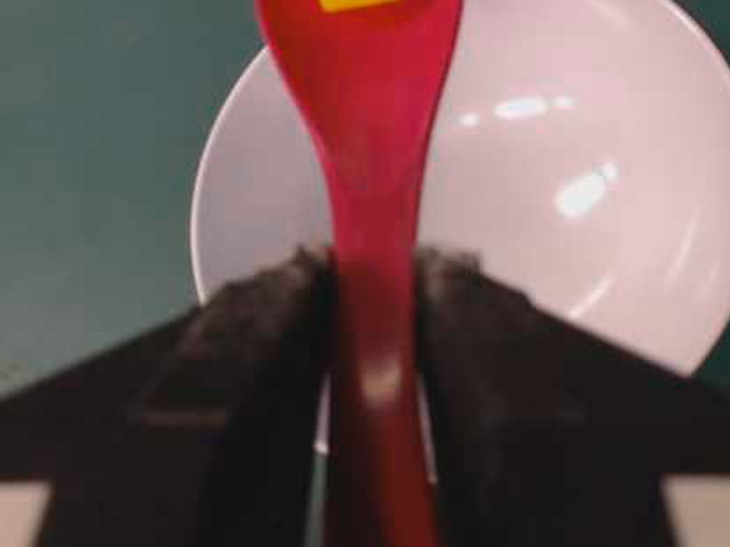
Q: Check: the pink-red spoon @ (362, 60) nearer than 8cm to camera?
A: nope
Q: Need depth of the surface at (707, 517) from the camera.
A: Roughly 7.7cm from the viewpoint.
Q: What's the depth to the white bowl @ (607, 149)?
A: The depth is 34.7cm.
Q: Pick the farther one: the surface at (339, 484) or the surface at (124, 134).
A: I'd go with the surface at (124, 134).
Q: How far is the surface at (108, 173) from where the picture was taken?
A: I'd estimate 42.0cm.
